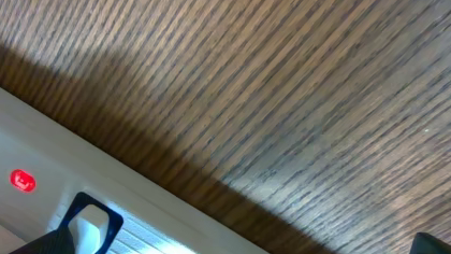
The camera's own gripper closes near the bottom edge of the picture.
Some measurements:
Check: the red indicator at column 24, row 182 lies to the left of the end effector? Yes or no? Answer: Yes.
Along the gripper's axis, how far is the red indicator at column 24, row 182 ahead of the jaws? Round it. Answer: 1 cm.
